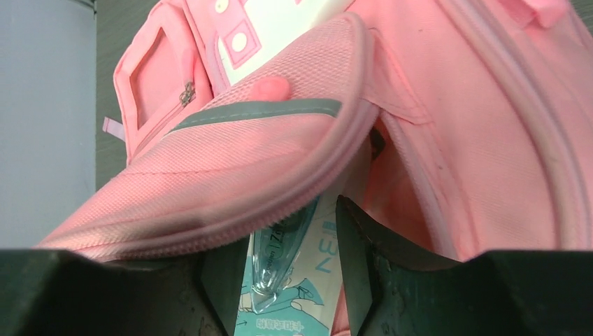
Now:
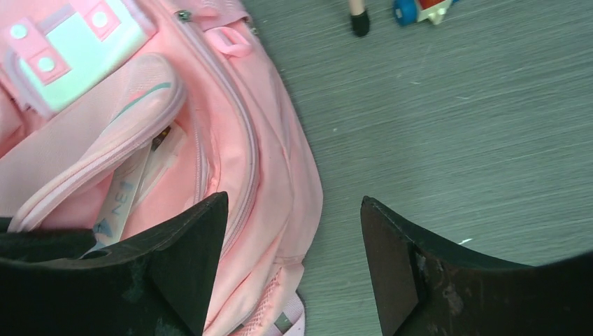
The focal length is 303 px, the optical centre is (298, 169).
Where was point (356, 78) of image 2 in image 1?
out of view
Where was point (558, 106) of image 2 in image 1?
out of view
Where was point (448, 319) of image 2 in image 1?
on the gripper
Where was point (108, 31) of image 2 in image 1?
out of view
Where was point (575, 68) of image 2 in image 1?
out of view
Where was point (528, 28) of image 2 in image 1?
out of view
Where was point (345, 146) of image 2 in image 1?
out of view
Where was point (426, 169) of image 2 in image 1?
out of view
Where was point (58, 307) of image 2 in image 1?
on the gripper
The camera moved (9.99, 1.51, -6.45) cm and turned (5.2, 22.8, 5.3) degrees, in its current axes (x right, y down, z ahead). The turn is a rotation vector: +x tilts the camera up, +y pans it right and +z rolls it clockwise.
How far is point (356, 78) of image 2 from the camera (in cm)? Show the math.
In image 1: out of view, so can't triangulate
Depth ≈ 32.2 cm
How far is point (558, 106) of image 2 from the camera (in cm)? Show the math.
In image 1: out of view, so can't triangulate
Depth ≈ 28.6 cm
